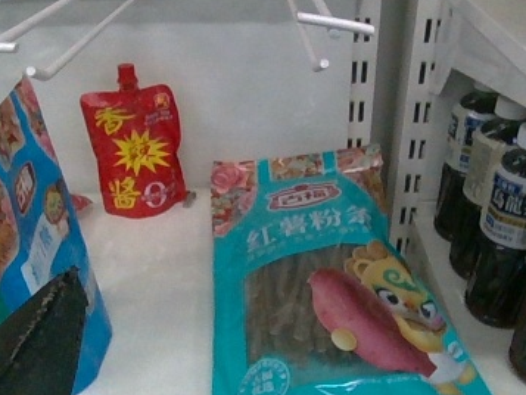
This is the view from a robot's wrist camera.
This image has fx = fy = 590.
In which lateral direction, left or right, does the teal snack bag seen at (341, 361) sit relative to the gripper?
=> right
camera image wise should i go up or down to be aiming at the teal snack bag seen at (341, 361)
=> down
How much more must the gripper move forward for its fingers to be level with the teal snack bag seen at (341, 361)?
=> 22.3 cm
